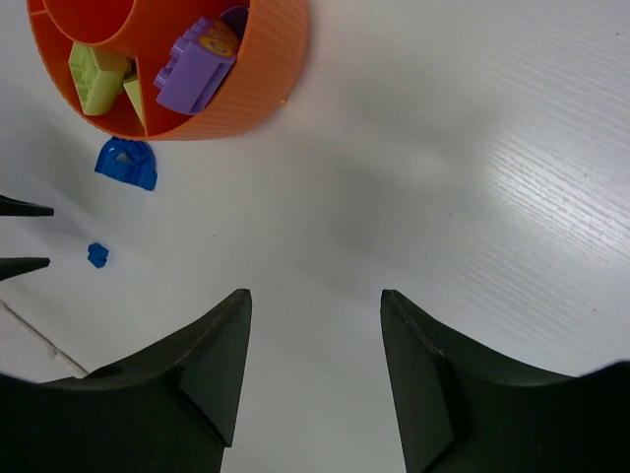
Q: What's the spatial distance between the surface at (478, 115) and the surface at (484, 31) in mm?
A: I get 48 millimeters.
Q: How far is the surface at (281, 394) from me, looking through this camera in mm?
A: 338 millimeters or so.
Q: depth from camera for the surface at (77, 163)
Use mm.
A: 359 millimeters.
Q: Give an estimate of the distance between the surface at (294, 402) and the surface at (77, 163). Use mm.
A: Around 297 millimeters, point to point.
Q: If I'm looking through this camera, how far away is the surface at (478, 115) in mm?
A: The depth is 239 millimeters.
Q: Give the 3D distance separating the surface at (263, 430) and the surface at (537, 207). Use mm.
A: Roughly 294 millimeters in a straight line.
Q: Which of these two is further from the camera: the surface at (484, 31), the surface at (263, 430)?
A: the surface at (263, 430)
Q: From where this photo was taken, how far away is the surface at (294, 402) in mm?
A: Approximately 335 millimeters.
